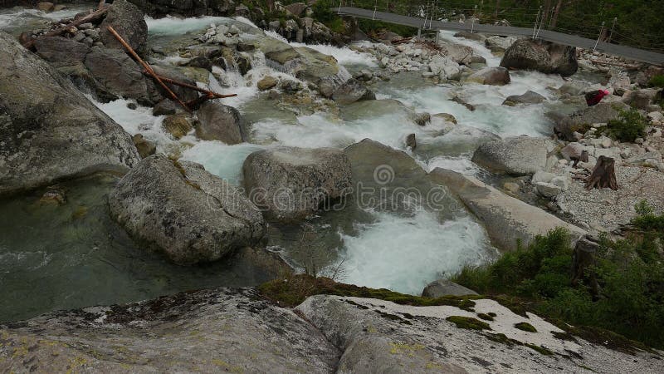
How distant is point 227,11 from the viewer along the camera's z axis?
1084 inches

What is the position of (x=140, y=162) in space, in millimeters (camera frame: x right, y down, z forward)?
(-4150, -531, 9406)

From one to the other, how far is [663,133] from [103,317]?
19.8m

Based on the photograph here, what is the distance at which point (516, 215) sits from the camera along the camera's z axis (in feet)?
37.3

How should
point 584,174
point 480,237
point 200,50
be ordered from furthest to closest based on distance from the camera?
point 200,50 > point 584,174 > point 480,237

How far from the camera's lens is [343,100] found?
64.4 feet

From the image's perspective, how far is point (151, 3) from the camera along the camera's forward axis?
978 inches

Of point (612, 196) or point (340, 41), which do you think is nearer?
point (612, 196)

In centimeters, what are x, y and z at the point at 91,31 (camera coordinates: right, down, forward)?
(-970, -625, 1750)

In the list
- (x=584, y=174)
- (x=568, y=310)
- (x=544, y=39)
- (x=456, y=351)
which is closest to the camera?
(x=456, y=351)

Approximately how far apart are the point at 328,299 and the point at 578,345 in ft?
9.80

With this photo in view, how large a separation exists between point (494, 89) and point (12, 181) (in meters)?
21.9

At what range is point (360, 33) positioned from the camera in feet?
110

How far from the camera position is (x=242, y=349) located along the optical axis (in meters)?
3.88

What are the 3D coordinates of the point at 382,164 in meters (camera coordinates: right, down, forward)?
(1.57, -0.69, 13.58)

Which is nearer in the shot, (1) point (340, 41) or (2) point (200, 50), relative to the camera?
(2) point (200, 50)

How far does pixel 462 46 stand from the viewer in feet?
96.4

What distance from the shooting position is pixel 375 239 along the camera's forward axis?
1083 centimetres

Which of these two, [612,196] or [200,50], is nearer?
[612,196]

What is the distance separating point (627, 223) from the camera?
11633 millimetres

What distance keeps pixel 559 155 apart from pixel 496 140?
8.09 ft

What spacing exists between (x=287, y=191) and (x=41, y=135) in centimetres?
599

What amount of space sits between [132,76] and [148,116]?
1766 millimetres
